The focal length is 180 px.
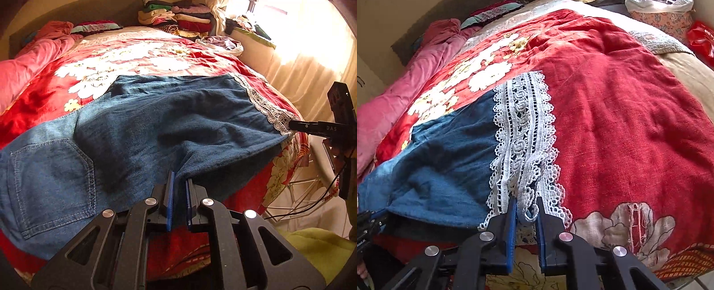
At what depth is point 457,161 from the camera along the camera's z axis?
20.6 centimetres

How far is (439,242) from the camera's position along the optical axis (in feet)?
0.558

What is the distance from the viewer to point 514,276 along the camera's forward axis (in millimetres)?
140

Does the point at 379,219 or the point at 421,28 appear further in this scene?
the point at 421,28

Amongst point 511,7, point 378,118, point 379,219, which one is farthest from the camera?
point 511,7

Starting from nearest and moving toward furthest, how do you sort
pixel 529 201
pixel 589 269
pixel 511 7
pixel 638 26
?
pixel 589 269 < pixel 529 201 < pixel 638 26 < pixel 511 7

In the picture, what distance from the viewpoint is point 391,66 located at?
74.74 inches

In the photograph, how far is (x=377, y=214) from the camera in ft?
0.593

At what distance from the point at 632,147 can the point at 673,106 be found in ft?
0.248

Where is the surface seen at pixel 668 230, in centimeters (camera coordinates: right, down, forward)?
(10.7, 6.4, 9.8)

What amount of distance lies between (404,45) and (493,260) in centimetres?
272.9

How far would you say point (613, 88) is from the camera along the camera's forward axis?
0.189m

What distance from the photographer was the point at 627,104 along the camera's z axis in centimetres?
17.0

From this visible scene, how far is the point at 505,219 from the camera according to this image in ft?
0.299

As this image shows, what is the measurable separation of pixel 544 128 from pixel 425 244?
8.65 inches

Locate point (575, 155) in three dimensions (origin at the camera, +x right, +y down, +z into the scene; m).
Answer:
(0.037, 0.010, 0.162)

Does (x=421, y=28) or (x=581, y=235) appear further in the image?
(x=421, y=28)

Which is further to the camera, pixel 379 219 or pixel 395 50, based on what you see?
pixel 395 50

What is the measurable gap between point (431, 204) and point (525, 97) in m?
0.176

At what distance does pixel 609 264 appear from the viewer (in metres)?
0.060

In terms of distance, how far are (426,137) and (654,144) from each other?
347mm

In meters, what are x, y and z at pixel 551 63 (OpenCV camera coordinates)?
(0.028, -0.132, 0.263)

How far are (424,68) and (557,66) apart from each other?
2.874 feet
